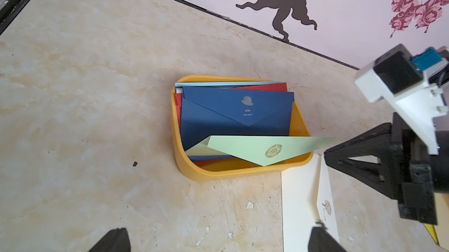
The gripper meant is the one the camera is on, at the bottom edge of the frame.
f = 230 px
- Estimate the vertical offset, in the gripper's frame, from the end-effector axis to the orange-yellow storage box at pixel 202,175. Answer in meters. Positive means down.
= 0.127
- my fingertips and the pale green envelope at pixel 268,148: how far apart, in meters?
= 0.229
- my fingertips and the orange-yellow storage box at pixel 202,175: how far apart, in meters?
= 0.221
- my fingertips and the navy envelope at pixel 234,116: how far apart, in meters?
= 0.281
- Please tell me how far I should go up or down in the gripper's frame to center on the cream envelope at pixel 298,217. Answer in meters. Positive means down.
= 0.244
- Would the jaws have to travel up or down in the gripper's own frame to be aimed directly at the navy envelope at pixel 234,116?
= down
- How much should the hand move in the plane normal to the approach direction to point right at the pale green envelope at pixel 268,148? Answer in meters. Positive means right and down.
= (0.073, 0.096)
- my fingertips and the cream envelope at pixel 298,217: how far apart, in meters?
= 0.355
